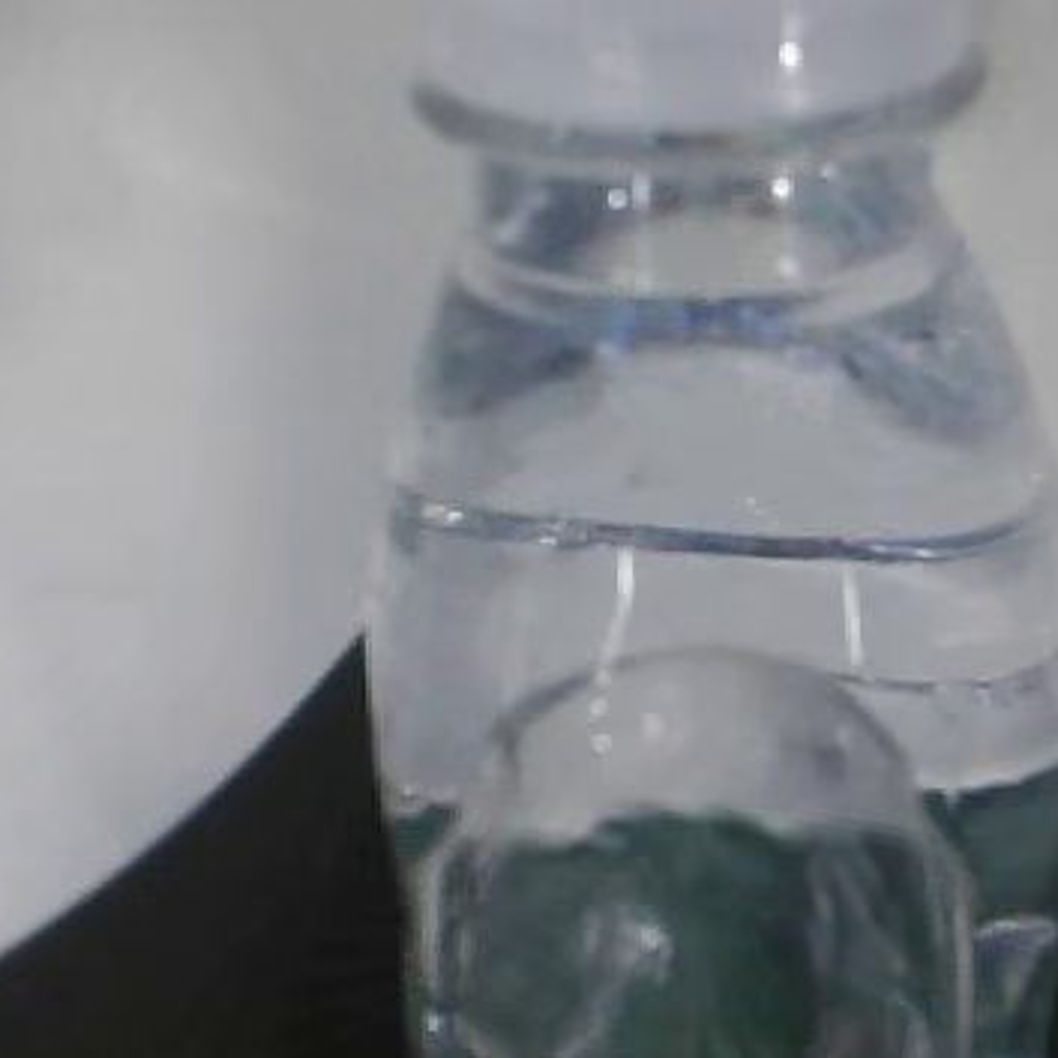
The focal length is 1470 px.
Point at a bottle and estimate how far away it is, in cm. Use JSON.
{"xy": [714, 265], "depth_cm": 18.9}
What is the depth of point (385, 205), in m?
0.19
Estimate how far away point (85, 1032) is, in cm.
6.4
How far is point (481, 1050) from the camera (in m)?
0.10
